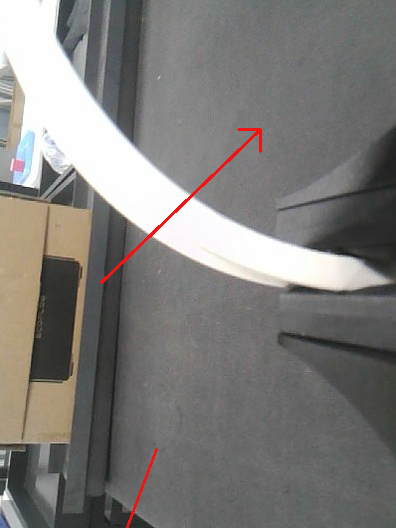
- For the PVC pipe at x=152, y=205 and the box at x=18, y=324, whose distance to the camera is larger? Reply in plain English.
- I think the box.
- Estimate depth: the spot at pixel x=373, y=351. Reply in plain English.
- 0.08m from the camera.
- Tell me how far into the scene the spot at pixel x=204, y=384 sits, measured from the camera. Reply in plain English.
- Its depth is about 0.68m.
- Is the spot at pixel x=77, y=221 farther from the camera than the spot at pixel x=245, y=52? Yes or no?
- Yes.
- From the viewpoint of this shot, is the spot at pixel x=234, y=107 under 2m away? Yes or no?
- Yes.
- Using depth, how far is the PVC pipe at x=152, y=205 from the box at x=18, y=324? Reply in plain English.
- Estimated: 0.86m.
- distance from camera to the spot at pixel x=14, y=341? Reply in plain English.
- Roughly 0.87m.
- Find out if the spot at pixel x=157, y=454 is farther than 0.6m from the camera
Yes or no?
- Yes.
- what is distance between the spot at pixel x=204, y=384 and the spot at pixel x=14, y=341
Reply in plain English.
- Roughly 0.39m.
